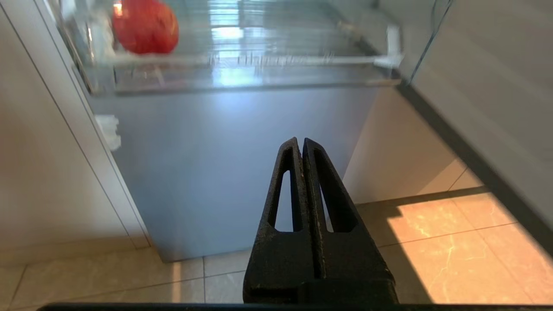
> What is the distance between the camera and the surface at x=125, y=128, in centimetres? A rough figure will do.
58 centimetres
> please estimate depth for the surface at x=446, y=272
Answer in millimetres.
1065 millimetres
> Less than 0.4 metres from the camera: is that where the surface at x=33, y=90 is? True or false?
false
